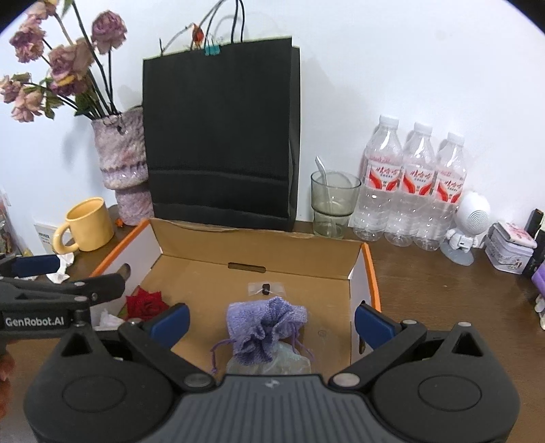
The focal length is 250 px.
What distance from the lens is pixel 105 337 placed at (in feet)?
0.239

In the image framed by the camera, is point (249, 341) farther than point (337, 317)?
No

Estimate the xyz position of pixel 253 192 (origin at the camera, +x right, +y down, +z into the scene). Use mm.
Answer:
(-30, -82, 378)

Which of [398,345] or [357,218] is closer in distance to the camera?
[398,345]

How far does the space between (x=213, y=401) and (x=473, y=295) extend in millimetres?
459

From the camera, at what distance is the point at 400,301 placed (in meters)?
0.333

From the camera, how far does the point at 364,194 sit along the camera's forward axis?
0.406m

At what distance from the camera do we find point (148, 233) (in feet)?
1.210

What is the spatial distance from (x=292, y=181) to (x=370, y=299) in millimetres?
215

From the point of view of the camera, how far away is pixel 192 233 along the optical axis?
370mm

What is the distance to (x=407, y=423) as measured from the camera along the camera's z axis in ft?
0.122

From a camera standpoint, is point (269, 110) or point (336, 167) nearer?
point (269, 110)

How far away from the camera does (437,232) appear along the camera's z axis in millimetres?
412

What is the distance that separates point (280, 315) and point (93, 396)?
0.165 m

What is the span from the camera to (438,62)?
27.3 centimetres

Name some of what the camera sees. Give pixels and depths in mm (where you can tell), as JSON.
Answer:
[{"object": "clear plastic bag", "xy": [290, 361]}, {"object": "small clear packet", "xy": [266, 288]}, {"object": "purple knitted pouch", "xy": [264, 329], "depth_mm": 190}]

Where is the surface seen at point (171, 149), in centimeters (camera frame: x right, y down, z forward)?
(-16.7, -15.9, 37.0)

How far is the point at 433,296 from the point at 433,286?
0.082 feet
